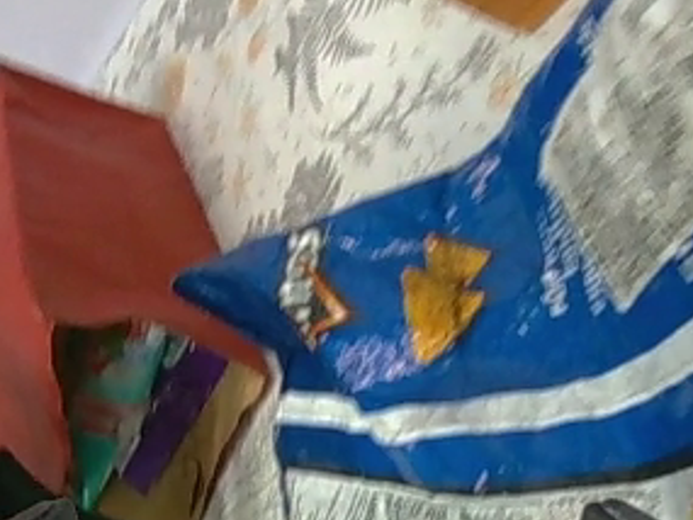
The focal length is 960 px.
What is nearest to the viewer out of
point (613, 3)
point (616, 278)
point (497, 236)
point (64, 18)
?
point (613, 3)

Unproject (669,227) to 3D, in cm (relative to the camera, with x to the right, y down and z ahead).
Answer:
(7.1, -0.7, 21.2)

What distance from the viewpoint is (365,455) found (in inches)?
13.33

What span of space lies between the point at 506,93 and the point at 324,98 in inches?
5.19

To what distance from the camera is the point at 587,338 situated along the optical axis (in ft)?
0.85

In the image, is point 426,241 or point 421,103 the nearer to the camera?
point 426,241

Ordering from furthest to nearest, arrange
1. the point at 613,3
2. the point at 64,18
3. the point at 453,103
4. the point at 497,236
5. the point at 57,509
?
1. the point at 64,18
2. the point at 453,103
3. the point at 497,236
4. the point at 613,3
5. the point at 57,509

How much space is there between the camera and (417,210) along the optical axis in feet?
1.10

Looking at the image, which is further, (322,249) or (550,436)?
(322,249)

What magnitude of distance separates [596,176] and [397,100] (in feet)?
0.60

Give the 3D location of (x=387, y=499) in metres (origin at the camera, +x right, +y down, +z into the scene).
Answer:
(0.015, 0.085, 0.329)

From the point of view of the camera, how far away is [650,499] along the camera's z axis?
0.784ft

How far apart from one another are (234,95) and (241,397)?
0.18 metres

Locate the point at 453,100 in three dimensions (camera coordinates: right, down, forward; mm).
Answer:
(41, -60, 380)

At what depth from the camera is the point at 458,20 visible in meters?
0.39

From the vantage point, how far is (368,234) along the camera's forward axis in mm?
332

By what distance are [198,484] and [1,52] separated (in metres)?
0.46

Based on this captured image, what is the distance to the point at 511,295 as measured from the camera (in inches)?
11.57

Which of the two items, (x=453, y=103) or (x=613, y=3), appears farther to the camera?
(x=453, y=103)

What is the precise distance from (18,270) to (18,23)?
1.355 ft

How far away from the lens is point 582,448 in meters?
0.26

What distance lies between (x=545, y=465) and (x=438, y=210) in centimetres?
10.3

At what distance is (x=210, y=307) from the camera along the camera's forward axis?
367 mm
